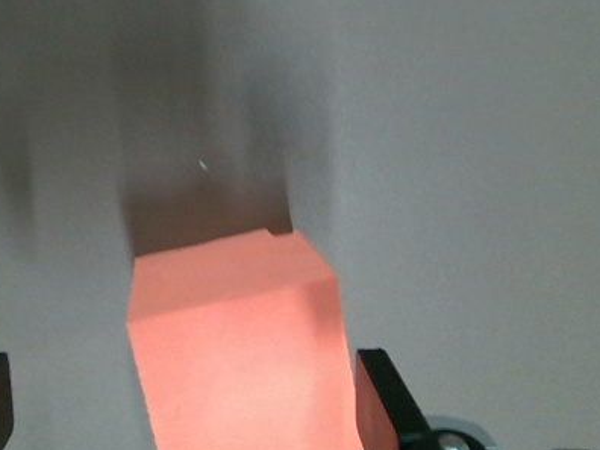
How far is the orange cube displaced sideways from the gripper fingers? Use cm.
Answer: 1.6 cm right
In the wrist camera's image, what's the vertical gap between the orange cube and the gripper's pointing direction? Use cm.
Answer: 0.7 cm down
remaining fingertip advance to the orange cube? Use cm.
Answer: approximately 1.1 cm
